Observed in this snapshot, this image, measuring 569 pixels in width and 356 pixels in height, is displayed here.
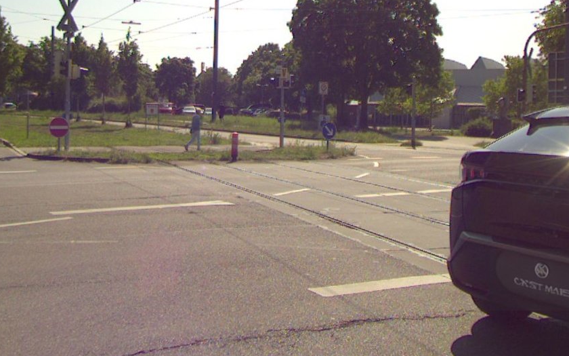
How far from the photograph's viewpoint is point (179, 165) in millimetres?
15730

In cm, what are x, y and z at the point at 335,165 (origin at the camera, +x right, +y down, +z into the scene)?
(124, -31, 1695)

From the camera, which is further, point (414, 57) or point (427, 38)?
point (414, 57)

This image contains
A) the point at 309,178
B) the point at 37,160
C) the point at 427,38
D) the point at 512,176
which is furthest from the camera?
the point at 427,38

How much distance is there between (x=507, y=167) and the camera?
3757 mm

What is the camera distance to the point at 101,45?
49.3 metres

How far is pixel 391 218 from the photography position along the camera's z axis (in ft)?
30.3

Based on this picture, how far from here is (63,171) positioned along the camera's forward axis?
45.6ft

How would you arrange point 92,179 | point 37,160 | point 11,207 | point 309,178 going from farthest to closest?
point 37,160 > point 309,178 > point 92,179 > point 11,207

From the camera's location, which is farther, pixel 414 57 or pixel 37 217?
pixel 414 57

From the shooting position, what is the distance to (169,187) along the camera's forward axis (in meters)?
11.4

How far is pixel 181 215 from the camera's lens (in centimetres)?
846

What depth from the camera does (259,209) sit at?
9.34 m

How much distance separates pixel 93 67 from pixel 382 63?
22652mm

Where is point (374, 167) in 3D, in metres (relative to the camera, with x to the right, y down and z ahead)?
(2.16, -0.27, 16.68)

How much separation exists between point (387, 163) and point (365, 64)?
31835mm

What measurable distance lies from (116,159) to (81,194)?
672 centimetres

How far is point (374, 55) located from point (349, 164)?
34.5m

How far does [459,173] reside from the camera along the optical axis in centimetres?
394

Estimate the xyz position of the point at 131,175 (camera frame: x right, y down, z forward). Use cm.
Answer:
(-305, -3, 1306)

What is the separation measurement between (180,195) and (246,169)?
488cm

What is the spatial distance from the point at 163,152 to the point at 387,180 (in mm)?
7752

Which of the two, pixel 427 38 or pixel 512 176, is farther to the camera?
pixel 427 38
